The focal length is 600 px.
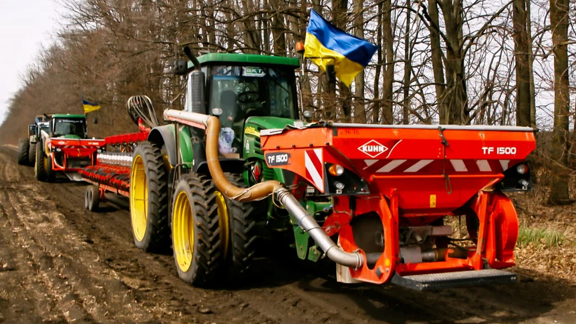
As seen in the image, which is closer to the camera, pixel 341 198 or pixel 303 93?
pixel 341 198

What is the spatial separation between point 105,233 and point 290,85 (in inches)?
167

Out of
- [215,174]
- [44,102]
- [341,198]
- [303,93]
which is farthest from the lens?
[44,102]

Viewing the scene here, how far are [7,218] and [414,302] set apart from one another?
8.10 meters

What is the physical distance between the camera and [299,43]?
6.29 meters

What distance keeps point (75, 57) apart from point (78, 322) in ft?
91.4

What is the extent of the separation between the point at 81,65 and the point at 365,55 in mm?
22685

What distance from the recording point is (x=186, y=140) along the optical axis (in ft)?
24.6

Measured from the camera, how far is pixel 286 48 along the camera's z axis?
60.5 ft

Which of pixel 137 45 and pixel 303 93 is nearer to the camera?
pixel 303 93

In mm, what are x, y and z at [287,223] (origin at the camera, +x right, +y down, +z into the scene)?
(-4, 652, 6304)

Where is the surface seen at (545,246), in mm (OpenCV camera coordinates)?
(3435, 1123, 7972)

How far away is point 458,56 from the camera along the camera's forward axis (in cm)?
1146

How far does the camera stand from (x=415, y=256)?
498 centimetres

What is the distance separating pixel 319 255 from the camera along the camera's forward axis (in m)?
5.28

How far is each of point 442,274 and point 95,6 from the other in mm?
22641

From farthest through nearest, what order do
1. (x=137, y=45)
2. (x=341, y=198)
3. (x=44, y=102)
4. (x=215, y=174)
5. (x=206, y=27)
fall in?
1. (x=44, y=102)
2. (x=137, y=45)
3. (x=206, y=27)
4. (x=215, y=174)
5. (x=341, y=198)

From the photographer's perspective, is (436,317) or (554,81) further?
(554,81)

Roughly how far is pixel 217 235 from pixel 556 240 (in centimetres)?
480

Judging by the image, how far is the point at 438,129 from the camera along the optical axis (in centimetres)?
495

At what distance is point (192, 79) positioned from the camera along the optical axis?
22.7 feet

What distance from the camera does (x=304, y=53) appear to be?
22.6ft

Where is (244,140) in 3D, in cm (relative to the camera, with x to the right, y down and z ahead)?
(-51, -25, 703)
